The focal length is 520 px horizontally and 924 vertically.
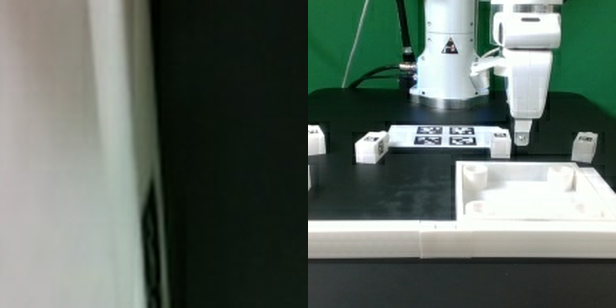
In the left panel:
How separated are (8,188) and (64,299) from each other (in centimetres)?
2.2

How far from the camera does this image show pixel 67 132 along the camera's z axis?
13.4 centimetres

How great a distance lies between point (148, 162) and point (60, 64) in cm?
2.6

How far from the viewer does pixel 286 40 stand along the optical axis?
12.5cm

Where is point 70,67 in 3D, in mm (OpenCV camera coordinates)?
(-20, -12, 131)

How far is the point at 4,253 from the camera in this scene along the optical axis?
14.2 cm

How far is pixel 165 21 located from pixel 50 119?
0.032m

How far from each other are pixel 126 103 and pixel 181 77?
0.026 meters

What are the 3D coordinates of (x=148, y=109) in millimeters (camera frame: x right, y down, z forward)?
(-1, -6, 127)

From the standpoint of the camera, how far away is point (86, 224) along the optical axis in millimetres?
137

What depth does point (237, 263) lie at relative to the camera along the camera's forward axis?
0.448 ft

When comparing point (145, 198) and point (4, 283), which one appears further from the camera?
point (4, 283)

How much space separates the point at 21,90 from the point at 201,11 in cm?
4.6

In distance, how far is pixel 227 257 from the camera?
5.38 inches

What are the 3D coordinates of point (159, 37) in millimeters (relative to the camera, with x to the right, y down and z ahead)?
(1, -16, 130)

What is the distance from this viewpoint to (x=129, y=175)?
110 mm

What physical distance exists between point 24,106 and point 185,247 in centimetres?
4.5

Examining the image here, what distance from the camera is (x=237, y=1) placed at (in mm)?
126

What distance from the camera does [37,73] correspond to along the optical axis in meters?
0.133
